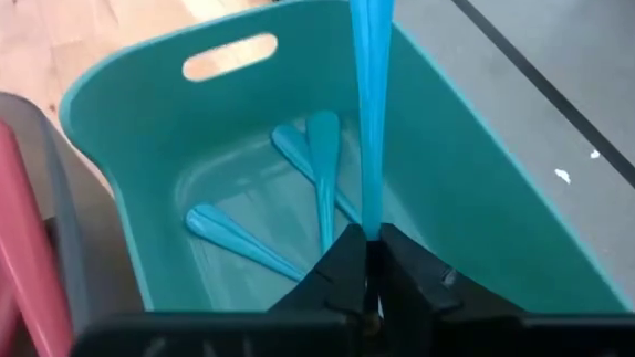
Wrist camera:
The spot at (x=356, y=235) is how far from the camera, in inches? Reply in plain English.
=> Along the camera's viewing axis, the spot at (x=356, y=235) is 3.7 in out.
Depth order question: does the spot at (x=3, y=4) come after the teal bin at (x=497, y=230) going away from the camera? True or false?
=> True
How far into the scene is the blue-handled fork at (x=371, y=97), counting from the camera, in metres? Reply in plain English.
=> The camera is separated from the blue-handled fork at (x=371, y=97) by 0.082 m.
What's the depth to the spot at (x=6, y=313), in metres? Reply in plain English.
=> In this image, the depth of the spot at (x=6, y=313) is roughly 0.156 m.
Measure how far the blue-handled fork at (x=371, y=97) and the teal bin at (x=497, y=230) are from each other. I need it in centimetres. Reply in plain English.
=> Between the blue-handled fork at (x=371, y=97) and the teal bin at (x=497, y=230), the distance is 10.1 cm.
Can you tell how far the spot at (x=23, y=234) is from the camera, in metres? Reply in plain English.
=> From the viewpoint of this photo, the spot at (x=23, y=234) is 0.137 m away.
